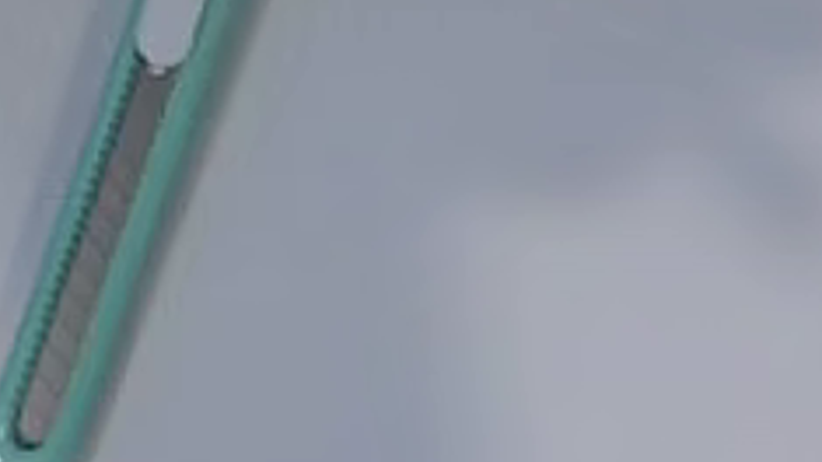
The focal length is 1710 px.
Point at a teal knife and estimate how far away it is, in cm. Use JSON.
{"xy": [134, 134], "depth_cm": 28.2}
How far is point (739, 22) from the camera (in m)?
0.29
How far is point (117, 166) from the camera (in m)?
0.28
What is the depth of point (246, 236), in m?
0.29
